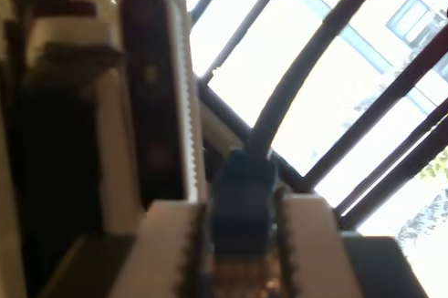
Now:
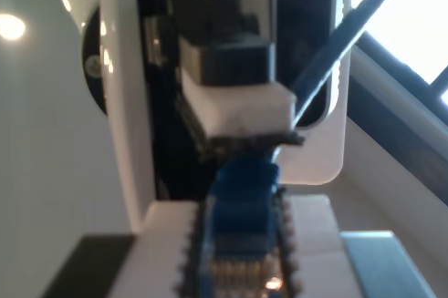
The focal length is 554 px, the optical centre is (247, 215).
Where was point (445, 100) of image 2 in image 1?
[317, 191]
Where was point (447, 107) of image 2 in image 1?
[318, 197]
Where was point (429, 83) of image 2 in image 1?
[302, 175]
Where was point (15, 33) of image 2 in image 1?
out of view
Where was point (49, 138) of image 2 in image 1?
out of view
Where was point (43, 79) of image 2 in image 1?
out of view
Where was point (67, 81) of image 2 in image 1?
out of view
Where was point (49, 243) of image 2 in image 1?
out of view
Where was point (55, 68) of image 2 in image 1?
out of view
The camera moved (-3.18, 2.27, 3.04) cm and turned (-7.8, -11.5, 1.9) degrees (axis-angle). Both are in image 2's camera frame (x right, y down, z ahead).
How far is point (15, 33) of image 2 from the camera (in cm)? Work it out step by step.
Match in image 1: out of view, so can't triangulate
Estimated depth ≈ 241.1 cm
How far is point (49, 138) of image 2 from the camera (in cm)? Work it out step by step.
Match in image 1: out of view, so can't triangulate
Estimated depth ≈ 245.2 cm
